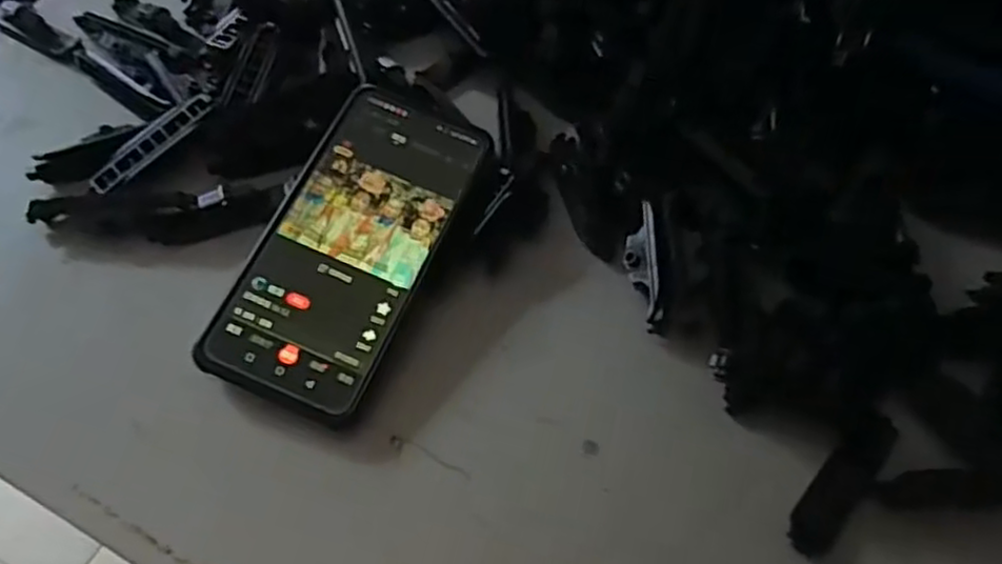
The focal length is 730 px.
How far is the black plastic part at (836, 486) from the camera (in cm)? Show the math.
Endpoints: (883, 416), (798, 551)
True size ≈ 7.1 cm
Apparent size = √((883 - 798)² + (551 - 416)²) = 160 px
Depth = focal length × true size / apparent size = 730 × 7.1 / 160 = 32.4 cm
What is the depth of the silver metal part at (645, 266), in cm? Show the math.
Endpoints: (642, 201), (653, 333)
True size ≈ 6.7 cm
Apparent size = √((653 - 642)² + (333 - 201)²) = 132 px
Depth = focal length × true size / apparent size = 730 × 6.7 / 132 = 37.1 cm
